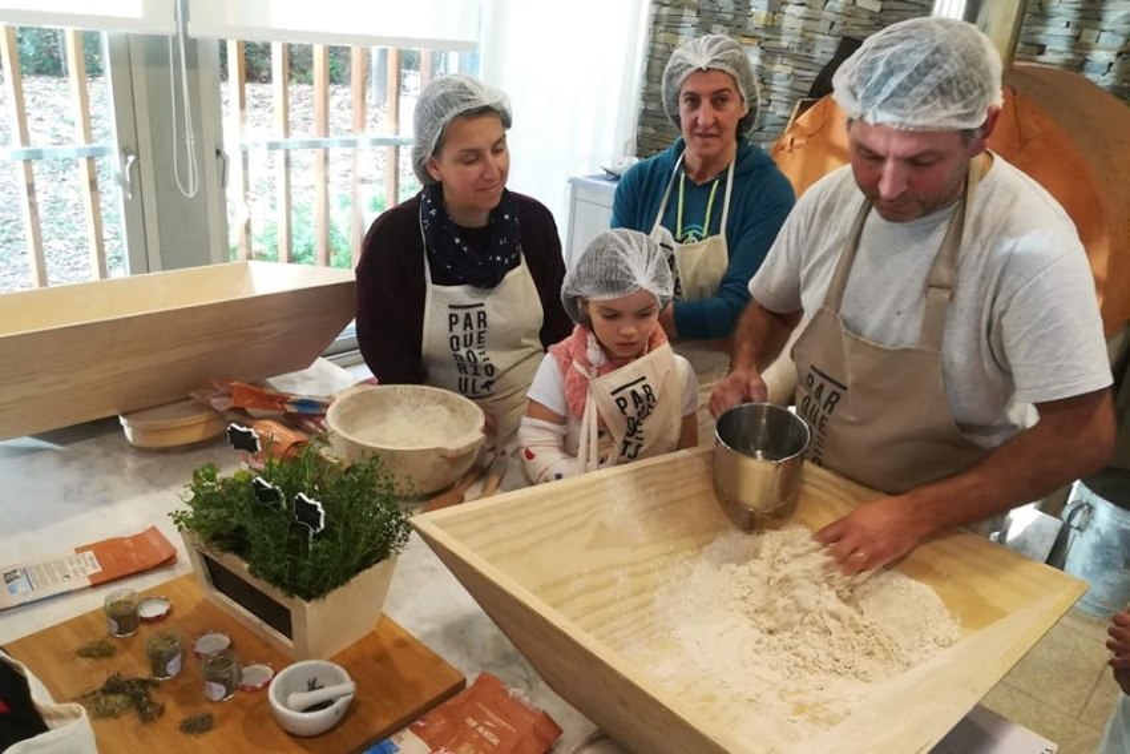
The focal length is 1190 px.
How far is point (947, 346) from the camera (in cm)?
158.4
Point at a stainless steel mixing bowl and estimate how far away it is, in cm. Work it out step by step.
Position in the image: (758, 462)
Endpoints: (747, 531), (766, 403)
Size in the image = sqrt((766 - 747)^2 + (531 - 403)^2) = 129 px
Physical size: about 17.8 cm
Distance from the camera = focal length * physical size / size in the image = 1190 * 17.8 / 129 = 164.2 cm
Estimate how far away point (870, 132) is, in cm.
152.6
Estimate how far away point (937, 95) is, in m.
1.49
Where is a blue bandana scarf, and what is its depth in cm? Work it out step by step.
Position in the image: (461, 250)
Endpoints: (420, 216), (516, 263)
Size in the image = sqrt((516 - 420)^2 + (263 - 216)^2) = 107 px
Physical size: about 18.0 cm
Distance from the camera = focal length * physical size / size in the image = 1190 * 18.0 / 107 = 200.2 cm
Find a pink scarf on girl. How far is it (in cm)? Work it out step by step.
Position in the image: (589, 362)
Endpoints: (565, 377), (658, 326)
Size in the image = sqrt((658 - 565)^2 + (377 - 326)^2) = 106 px
Physical size: about 16.1 cm
Distance from the camera = focal length * physical size / size in the image = 1190 * 16.1 / 106 = 180.7 cm
